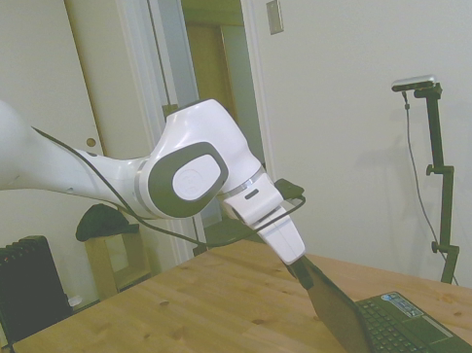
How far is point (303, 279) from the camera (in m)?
0.627
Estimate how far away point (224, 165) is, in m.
0.519
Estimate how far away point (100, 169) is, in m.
0.533
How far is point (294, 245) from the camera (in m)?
0.539
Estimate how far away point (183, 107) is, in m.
0.523
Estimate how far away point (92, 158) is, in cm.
52.8
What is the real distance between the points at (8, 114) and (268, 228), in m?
0.315
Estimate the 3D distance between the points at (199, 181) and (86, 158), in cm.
16.6
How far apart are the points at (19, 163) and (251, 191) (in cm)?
27.4
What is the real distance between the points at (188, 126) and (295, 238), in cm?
21.1
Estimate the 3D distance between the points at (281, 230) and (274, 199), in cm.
4.4
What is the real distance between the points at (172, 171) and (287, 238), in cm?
17.8
